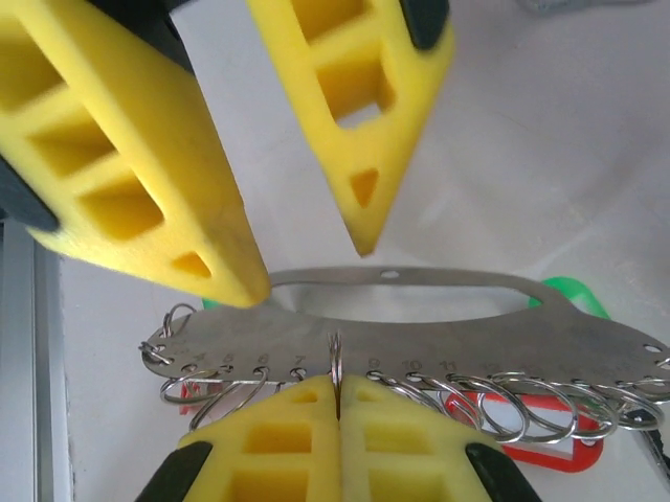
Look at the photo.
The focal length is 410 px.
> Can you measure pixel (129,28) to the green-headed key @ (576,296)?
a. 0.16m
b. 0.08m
a
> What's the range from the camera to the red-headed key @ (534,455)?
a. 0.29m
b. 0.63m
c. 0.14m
c
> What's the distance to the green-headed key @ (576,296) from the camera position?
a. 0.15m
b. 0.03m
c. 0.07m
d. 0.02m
a
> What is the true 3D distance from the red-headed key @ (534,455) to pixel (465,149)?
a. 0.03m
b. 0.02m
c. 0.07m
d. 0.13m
d
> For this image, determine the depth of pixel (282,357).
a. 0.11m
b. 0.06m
a
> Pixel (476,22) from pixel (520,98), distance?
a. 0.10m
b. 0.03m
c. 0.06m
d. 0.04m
c
